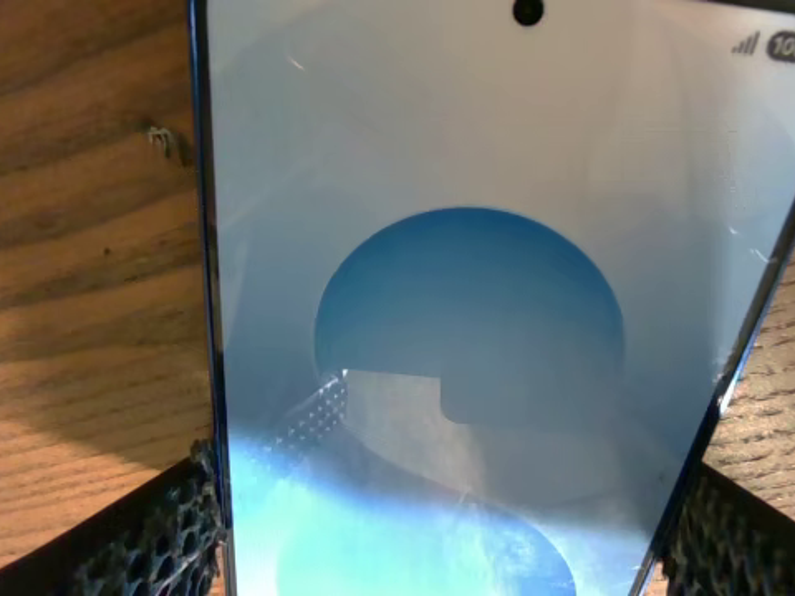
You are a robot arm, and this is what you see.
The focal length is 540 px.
### How far is the phone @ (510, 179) displaced sideways from the gripper fingers, in centimetres? Positive means right.
0.9

### Q: Based on the wrist camera image, which vertical direction must the end effector shift to point directly at the phone?
up

